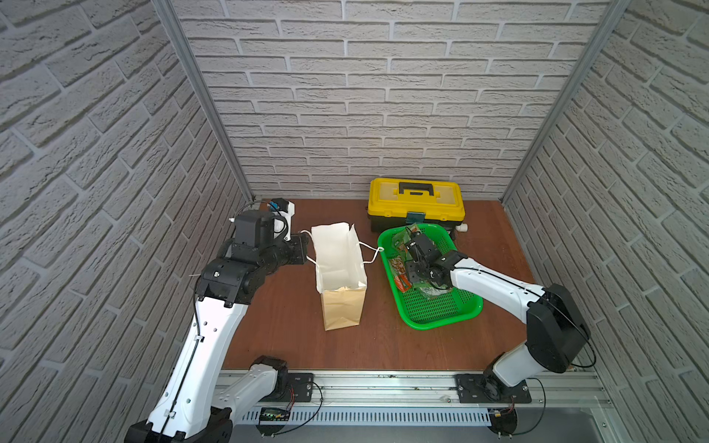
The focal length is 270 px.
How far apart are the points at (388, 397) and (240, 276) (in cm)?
57.8
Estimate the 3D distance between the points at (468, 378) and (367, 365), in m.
0.291
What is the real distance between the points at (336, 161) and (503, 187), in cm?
76.1
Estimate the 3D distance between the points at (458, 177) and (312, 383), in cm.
96.5
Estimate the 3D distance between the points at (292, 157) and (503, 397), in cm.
106.1
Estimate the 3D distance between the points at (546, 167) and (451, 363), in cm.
78.3
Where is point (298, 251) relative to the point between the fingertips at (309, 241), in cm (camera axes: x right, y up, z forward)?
-0.2, -1.5, -10.4
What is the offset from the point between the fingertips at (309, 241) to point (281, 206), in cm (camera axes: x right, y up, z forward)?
-3.8, 8.3, -10.6
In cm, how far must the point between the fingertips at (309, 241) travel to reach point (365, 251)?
15.9
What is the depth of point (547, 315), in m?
0.444
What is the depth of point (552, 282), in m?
0.959
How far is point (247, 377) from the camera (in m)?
0.580
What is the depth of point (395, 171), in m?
1.154
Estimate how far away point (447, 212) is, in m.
0.975
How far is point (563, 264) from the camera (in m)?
0.904
